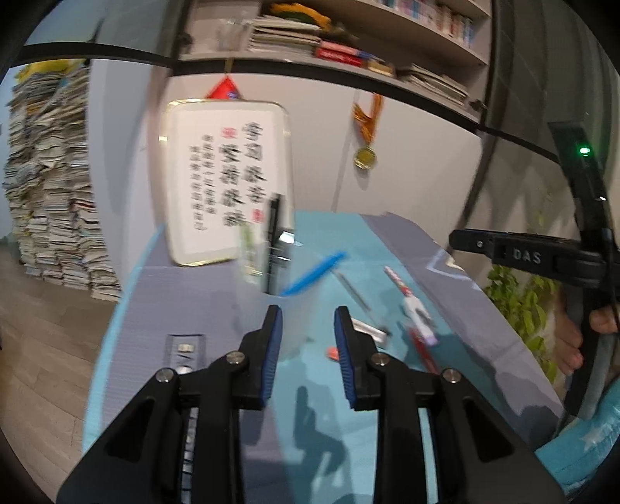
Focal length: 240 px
> Tell me the distance from the viewpoint to the point at column 462, row 139.
A) 64.1 cm
B) 136.6 cm
A
> Quick one: depth of the point at column 131, row 226?
A) 118.2 cm
B) 169.9 cm
C) 82.2 cm
D) 57.2 cm
D
> Tell me the distance from the camera to the point at column 409, row 355.
A) 35.8 cm
B) 24.0 cm
B
> What depth would a depth sensor at the camera report for the point at column 343, row 428?
A) 10.6 cm
B) 16.3 cm
B
> Please report the distance between the lens and the point at column 205, row 359.
A) 20.0 cm
B) 31.1 cm
A
> Depth estimate for the point at column 138, row 293, please.
A) 14.5 cm
B) 24.2 cm
B
